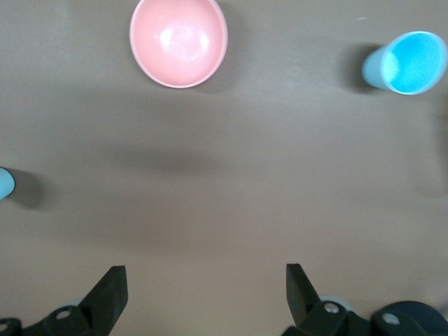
three-part end effector move to the pale blue tapered plastic cup @ (407, 66) (mm; count right and up and forward as positive)	[280, 182, 251]
TCP correction for the pink bowl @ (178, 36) (mm; use signs: + is right and up)	[-58, 229]
jaw tips to the pink bowl forward along the gripper's pointing direction (mm)	271
